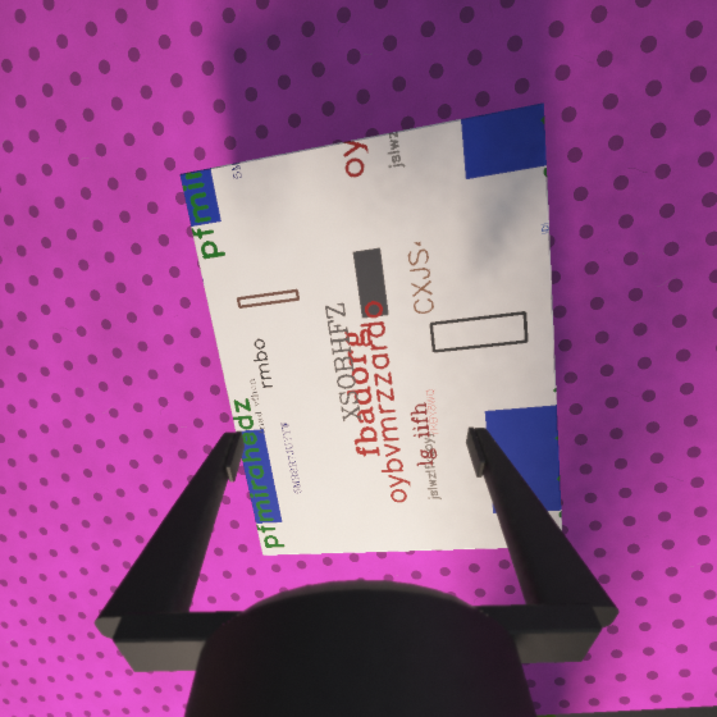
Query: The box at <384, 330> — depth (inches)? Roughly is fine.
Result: 8
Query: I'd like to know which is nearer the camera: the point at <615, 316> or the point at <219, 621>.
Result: point at <219, 621>
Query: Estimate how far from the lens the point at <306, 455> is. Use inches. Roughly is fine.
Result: 8
